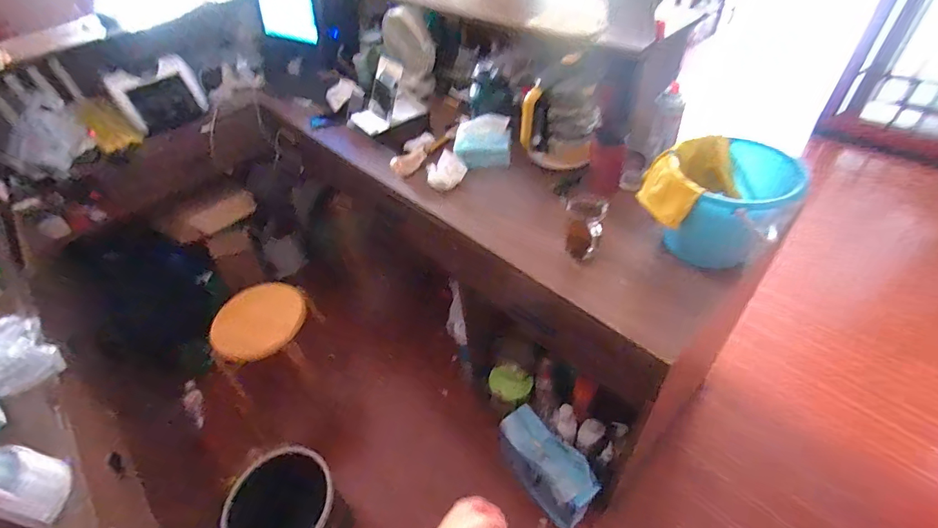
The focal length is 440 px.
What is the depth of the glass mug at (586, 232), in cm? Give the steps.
Edge pixels: (591, 195), (576, 260)
True span ≈ 13.0 cm
Span in the image = sqrt((591 - 576)^2 + (260 - 195)^2) = 67 px
Distance from the camera = focal length * true span / span in the image = 440 * 13.0 / 67 = 85.4 cm
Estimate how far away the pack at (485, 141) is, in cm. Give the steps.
Edge pixels: (453, 142), (511, 142)
True span ≈ 14.9 cm
Span in the image = 511 - 453 = 58 px
Distance from the camera = focal length * true span / span in the image = 440 * 14.9 / 58 = 113.0 cm
